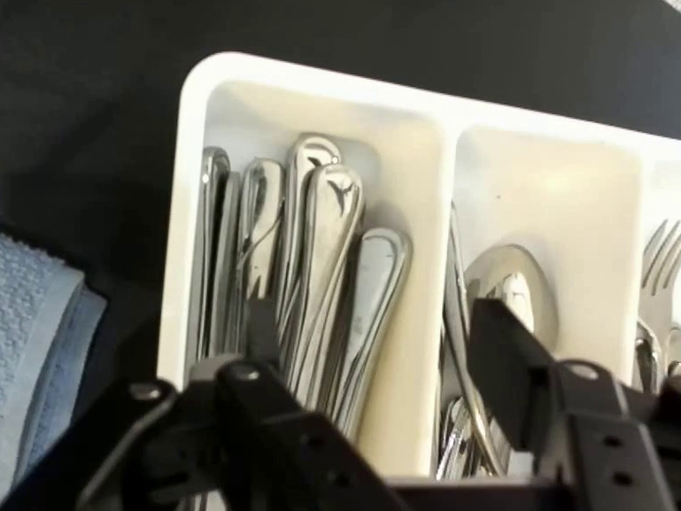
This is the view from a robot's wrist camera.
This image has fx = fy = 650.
Please report the distance between the lens and the spot at pixel (256, 137). I need it in metres. Just the number.
=> 0.252
Please report the distance between the lens and the spoon @ (519, 284). I need it in metres. Just the number.
=> 0.293
Please report the distance between the lens and the spot at pixel (550, 249). I need it in metres. Just the number.
=> 0.306
Please report the distance between the lens and the fork @ (661, 270). I need it in metres. Just the number.
=> 0.344
Please report the distance between the lens and the spot at pixel (165, 19). I need it in metres. Just the number.
=> 0.246
